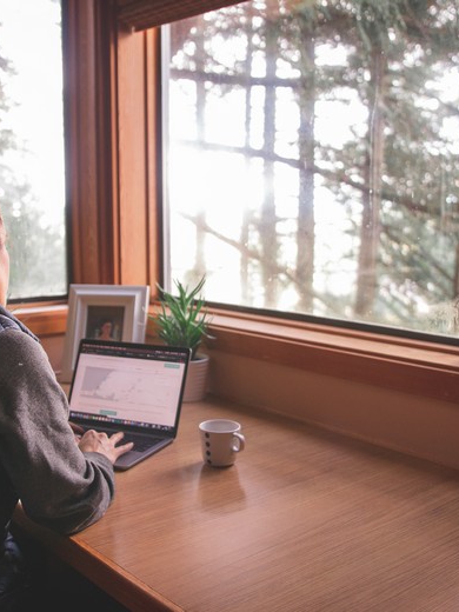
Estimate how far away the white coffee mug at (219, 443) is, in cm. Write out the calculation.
Opposite edges: (222, 418), (222, 468)
Actual size ≈ 10.6 cm
Size in pixels = 468 - 418 = 50 px
Focal length ≈ 710 px
Depth = focal length * actual size / size in pixels = 710 * 10.6 / 50 = 150.5 cm
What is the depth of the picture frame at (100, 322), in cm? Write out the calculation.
Opposite edges: (70, 285), (70, 379)
Actual size ≈ 30.0 cm
Size in pixels = 379 - 285 = 94 px
Depth = focal length * actual size / size in pixels = 710 * 30.0 / 94 = 226.6 cm
